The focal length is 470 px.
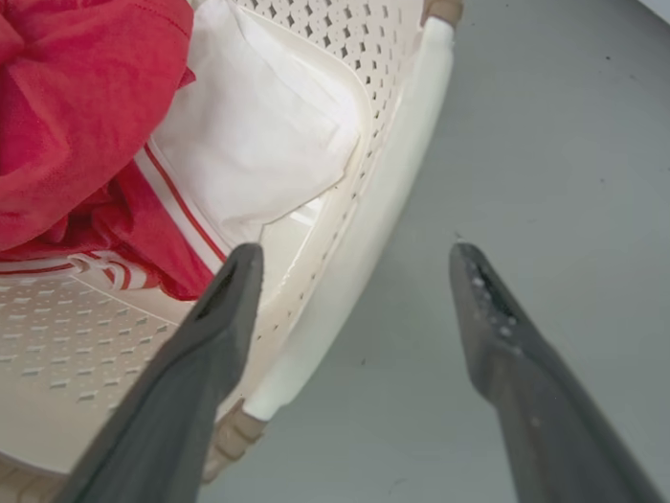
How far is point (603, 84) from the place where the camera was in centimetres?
28.0

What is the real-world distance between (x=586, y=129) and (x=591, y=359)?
0.14m

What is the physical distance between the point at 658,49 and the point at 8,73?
1.139 ft

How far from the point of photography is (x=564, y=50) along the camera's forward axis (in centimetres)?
28.1

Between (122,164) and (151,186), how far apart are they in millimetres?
25

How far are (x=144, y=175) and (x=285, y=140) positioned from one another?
0.269 feet

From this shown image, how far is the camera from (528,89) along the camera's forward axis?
283 mm

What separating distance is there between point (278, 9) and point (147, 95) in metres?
0.09

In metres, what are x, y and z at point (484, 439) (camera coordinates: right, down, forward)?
(0.088, 0.110, 0.278)

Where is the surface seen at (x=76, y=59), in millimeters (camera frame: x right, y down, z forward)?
(-129, -95, 231)

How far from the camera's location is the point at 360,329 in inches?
11.23

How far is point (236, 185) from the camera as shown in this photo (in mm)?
268

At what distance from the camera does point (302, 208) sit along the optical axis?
26.7 centimetres

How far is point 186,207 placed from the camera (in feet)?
0.89

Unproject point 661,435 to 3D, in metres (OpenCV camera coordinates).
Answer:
(0.189, 0.107, 0.268)

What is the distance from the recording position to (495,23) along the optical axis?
0.28 meters

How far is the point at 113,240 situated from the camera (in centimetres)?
26.0

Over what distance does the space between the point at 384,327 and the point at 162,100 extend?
178 millimetres
